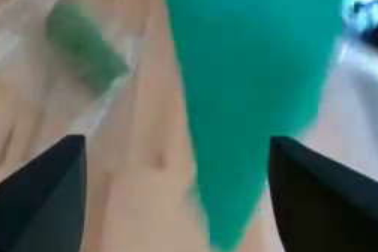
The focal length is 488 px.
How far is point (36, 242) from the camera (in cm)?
6.9
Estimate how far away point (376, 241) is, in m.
0.066
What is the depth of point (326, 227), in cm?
7.9
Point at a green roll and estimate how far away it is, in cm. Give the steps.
Pixel: (87, 44)
Opposite edges: (52, 7), (113, 83)
Apparent size = √((113 - 52)² + (83 - 7)²) = 97 px
Real size ≈ 10.3 cm
Depth = focal length · real size / apparent size = 488 · 10.3 / 97 = 51.8 cm
